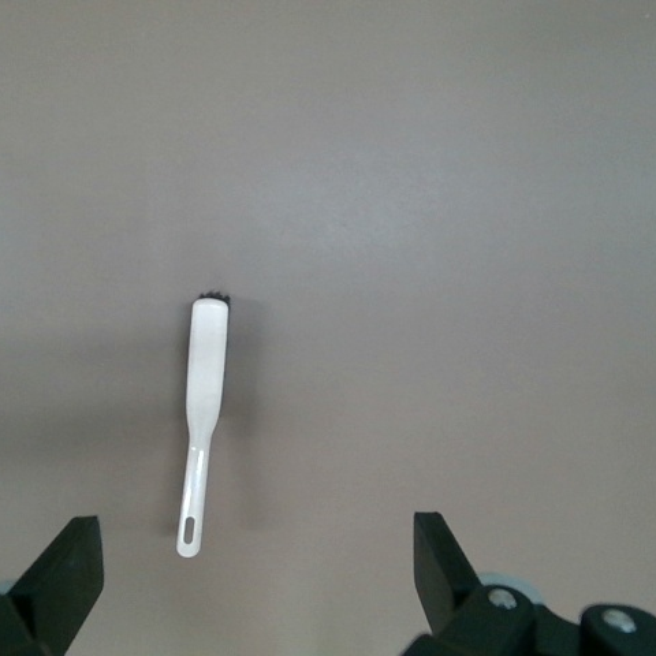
<question>After a 10 inches push forward along its pointing axis, is the end effector still shy of the brush at (204, 410)?</question>
<answer>Yes.</answer>
<question>Align with the brush at (204, 410): left or right?</question>
<answer>Left.</answer>
